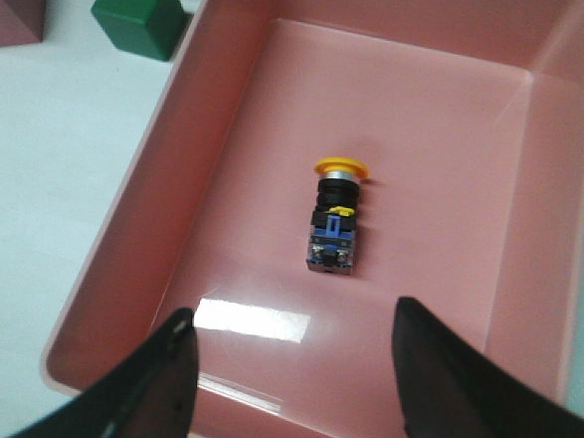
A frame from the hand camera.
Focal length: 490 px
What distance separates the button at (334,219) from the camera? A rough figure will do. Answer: roughly 32 centimetres
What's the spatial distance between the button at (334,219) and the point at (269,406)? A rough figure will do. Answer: roughly 13 centimetres
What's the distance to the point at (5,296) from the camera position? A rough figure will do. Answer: roughly 36 centimetres
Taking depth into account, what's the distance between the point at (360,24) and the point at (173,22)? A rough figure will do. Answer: roughly 15 centimetres
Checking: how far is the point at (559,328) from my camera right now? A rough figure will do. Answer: roughly 24 centimetres
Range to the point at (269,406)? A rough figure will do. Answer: roughly 31 centimetres
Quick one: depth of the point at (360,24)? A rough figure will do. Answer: roughly 39 centimetres
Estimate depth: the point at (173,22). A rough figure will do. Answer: roughly 40 centimetres
